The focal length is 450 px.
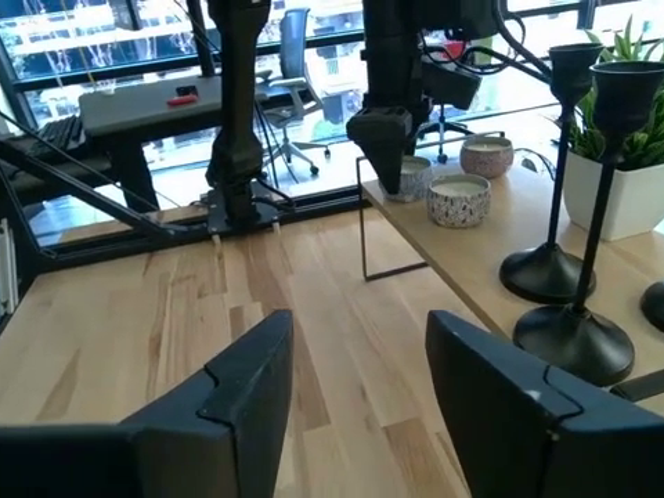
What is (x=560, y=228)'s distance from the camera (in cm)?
41.8

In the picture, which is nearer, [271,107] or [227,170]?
[227,170]

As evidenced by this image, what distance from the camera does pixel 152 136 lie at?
3.664 feet

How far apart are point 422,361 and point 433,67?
30.9 centimetres

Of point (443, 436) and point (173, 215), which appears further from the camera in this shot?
point (173, 215)

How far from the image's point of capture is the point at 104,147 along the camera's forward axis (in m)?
1.085

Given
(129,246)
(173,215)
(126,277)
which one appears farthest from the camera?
(173,215)

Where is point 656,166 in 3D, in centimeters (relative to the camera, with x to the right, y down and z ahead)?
(25.4, -6.5, 35.2)

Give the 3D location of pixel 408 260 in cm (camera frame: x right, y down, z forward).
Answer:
(11.6, 1.8, 68.2)

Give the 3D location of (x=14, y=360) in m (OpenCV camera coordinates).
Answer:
(-0.408, 0.143, 0.563)

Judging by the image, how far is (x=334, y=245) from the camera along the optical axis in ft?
2.436

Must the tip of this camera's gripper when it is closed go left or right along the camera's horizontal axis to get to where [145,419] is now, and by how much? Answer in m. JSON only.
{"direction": "left", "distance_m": 0.033}

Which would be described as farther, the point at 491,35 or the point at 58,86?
the point at 58,86

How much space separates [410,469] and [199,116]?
1.009 meters

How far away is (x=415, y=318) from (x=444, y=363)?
1.570 feet

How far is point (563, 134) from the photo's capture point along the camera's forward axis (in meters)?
0.306

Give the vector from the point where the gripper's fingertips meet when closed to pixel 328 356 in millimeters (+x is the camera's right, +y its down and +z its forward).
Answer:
(-13, 105, 410)

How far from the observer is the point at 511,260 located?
14.43 inches

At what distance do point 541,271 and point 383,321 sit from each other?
0.255 metres

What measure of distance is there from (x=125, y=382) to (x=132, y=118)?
803 millimetres

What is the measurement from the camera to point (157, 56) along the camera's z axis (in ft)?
11.313

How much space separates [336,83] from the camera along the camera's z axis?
3.852 m

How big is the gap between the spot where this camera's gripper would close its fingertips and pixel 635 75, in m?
0.181

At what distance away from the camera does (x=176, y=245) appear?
79.9 centimetres

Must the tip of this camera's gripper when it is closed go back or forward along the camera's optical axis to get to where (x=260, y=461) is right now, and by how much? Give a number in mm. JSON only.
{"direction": "back", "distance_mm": 37}

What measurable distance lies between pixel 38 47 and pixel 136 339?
11.992 feet

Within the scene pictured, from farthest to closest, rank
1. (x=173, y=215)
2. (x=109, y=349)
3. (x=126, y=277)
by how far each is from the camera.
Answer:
(x=173, y=215) > (x=126, y=277) > (x=109, y=349)
